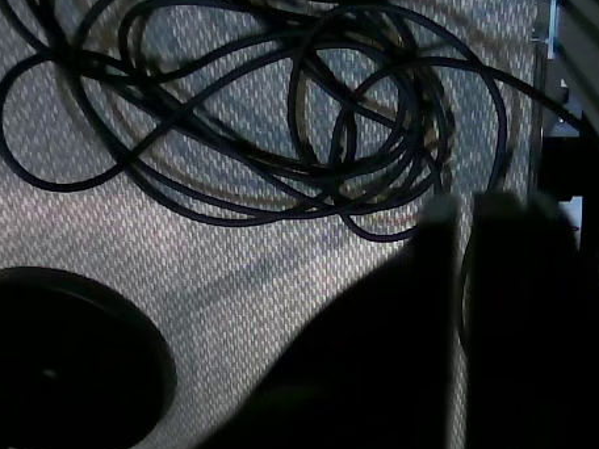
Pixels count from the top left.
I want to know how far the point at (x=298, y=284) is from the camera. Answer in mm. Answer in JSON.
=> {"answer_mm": 707}
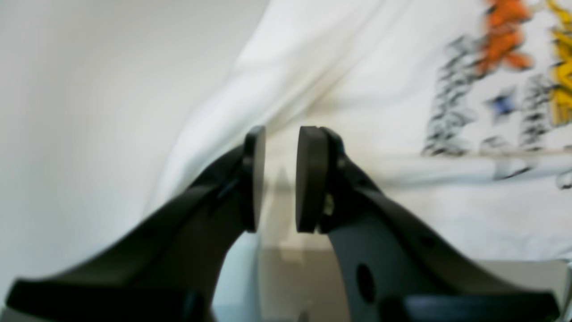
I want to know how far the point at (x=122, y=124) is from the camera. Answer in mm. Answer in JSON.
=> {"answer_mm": 163}
